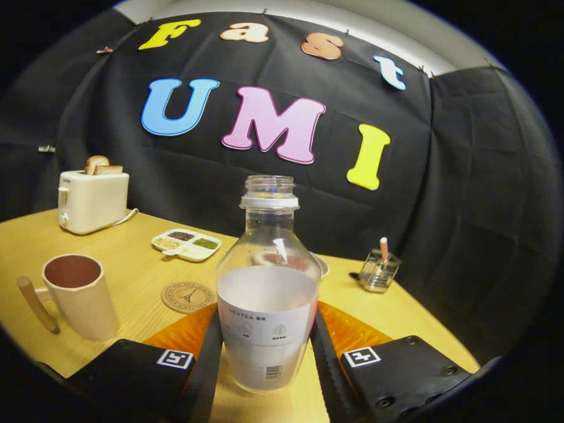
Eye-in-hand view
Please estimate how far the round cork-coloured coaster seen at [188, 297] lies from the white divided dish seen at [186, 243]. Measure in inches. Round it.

8

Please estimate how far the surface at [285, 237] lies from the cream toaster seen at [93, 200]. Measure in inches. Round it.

20

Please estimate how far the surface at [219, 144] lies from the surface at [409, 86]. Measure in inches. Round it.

39

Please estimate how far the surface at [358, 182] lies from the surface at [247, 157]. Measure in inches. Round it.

17

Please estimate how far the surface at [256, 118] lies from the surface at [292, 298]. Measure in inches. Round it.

29

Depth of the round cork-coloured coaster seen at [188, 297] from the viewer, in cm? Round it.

23

